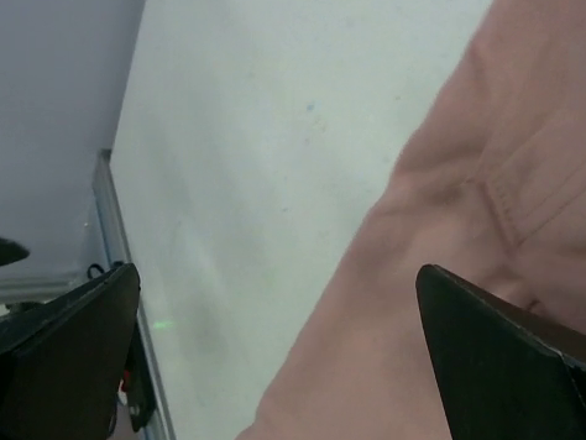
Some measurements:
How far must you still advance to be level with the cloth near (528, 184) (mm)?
Approximately 25mm.
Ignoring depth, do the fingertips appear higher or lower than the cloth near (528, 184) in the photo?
In the photo, the fingertips appear lower than the cloth near (528, 184).
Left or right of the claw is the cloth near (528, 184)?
The answer is right.
